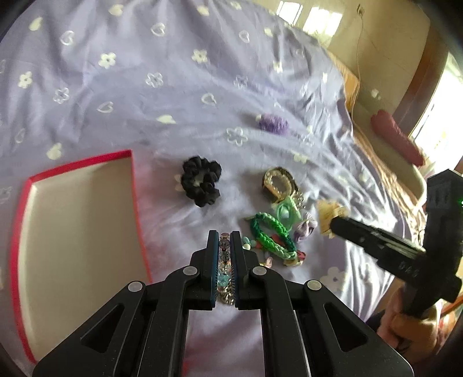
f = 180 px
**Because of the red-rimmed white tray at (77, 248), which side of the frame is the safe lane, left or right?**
Right.

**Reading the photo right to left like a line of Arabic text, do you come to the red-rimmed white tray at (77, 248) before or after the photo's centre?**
After.

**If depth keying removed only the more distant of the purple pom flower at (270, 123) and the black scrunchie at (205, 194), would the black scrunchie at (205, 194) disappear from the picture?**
No.

